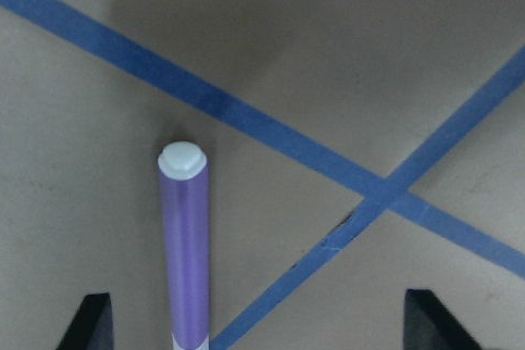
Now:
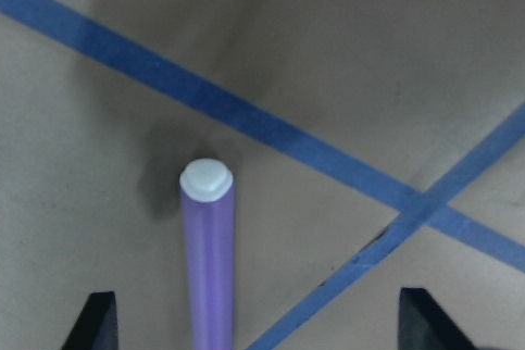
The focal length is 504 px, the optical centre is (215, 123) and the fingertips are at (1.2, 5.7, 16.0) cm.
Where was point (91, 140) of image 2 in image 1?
[77, 123]
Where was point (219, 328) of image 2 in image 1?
[195, 305]
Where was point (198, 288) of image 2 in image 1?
[175, 265]
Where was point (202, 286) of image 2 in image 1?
[179, 262]
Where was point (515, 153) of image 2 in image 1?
[469, 142]
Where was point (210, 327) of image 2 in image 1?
[187, 304]
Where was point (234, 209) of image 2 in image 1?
[208, 190]
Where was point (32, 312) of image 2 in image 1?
[20, 289]
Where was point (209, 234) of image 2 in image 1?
[185, 211]
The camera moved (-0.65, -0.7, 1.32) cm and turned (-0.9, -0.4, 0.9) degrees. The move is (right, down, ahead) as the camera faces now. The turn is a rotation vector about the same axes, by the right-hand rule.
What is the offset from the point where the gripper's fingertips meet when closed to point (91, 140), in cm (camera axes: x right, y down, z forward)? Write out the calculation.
In image 1: (77, 123)
Lens distortion: small
With the camera's turn undone = (77, 123) rotated by (0.9, 0.4, -0.9) degrees = (81, 117)
Shift in y = 117 - 140 = -23 px
Pixels from centre = 117 - 123 = -6 px
Depth = (focal length × move down - pixels from centre × move ahead) / shift = (504 × (-0.7) - (-6) × 1.32) / (-23) = (-352.8 - (-7.92)) / (-23) = -344.88 / (-23) = 15.0 cm
Right of the camera = (x - centre x) × depth / focal length = (91 - 215) × 15.0 / 504 = -3.7 cm
Down from the camera = (y - centre y) × depth / focal length = (140 - 123) × 15.0 / 504 = 0.5 cm
From the fingertips = (right, down, depth) - fingertips = (-3.7, 0.5, 15.0) - (1.2, 5.7, 16.0) = (-4.9, -5.2, -1.0) cm
Between the fingers? no
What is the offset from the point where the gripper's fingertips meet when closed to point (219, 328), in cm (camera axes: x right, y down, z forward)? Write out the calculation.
In image 1: (195, 305)
Lens distortion: small
With the camera's turn undone = (195, 305) rotated by (0.9, 0.4, -0.9) degrees = (201, 296)
Shift in y = 296 - 328 = -32 px
Pixels from centre = 296 - 123 = 173 px
Depth = (focal length × move down - pixels from centre × move ahead) / shift = (504 × (-0.7) - 173 × 1.32) / (-32) = (-352.8 - 228.36) / (-32) = -581.16 / (-32) = 18.2 cm
Right of the camera = (x - centre x) × depth / focal length = (219 - 215) × 18.2 / 504 = 0.1 cm
Down from the camera = (y - centre y) × depth / focal length = (328 - 123) × 18.2 / 504 = 7.4 cm
From the fingertips = (right, down, depth) - fingertips = (0.1, 7.4, 18.2) - (1.2, 5.7, 16.0) = (-1.1, 1.7, 2.2) cm
Between the fingers? no
